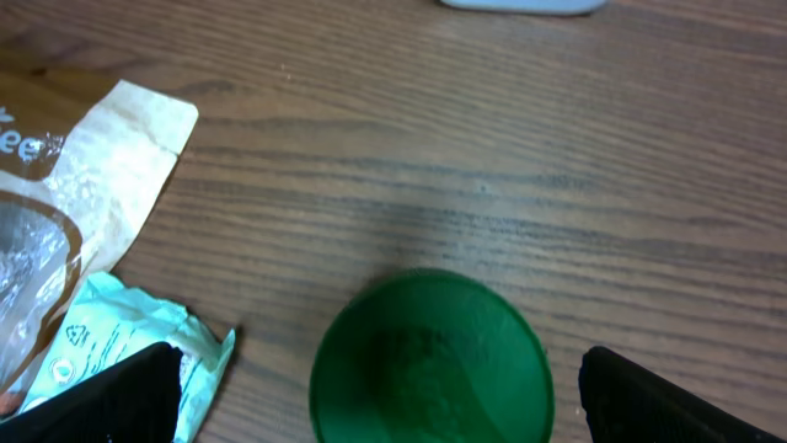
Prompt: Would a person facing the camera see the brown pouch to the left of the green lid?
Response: no

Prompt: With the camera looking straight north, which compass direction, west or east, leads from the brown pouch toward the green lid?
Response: east

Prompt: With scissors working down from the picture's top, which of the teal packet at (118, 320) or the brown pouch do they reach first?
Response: the brown pouch

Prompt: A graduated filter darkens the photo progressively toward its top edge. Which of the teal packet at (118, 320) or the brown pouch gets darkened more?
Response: the brown pouch

